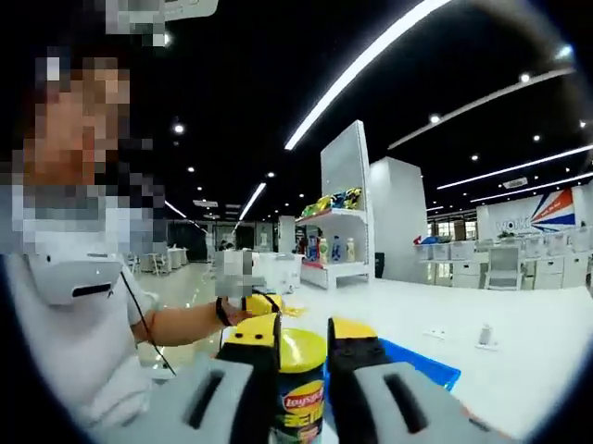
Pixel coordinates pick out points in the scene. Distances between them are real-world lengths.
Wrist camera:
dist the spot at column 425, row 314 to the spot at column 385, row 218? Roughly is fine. Best guess: 8 ft.
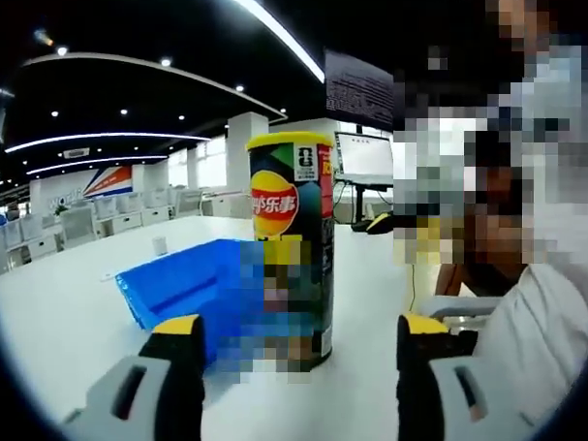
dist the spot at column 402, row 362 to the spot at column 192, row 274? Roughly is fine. Best guess: 1 ft.
